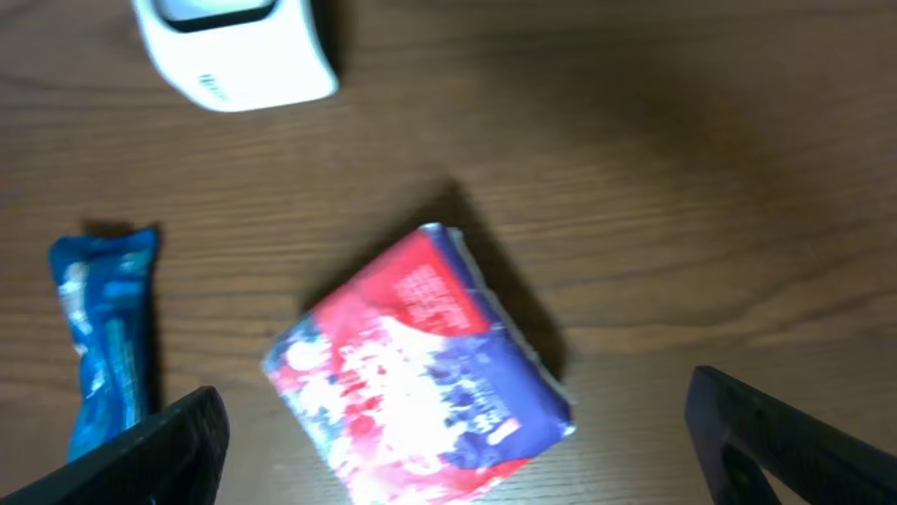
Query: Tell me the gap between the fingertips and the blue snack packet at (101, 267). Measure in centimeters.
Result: 28.0
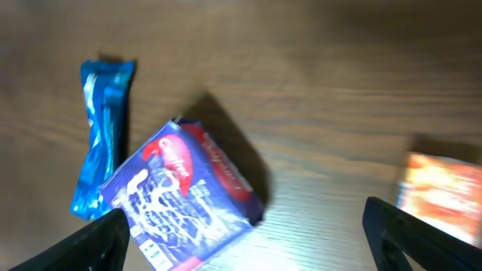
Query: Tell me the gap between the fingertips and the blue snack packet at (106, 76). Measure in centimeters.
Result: 25.0
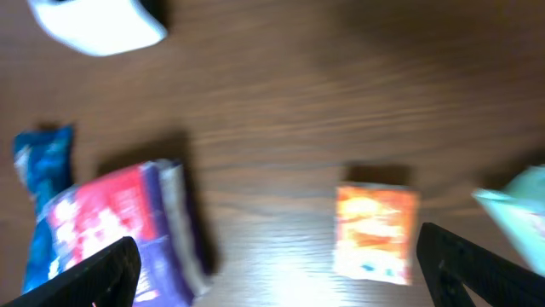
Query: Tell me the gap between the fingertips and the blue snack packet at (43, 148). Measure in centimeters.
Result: 31.3
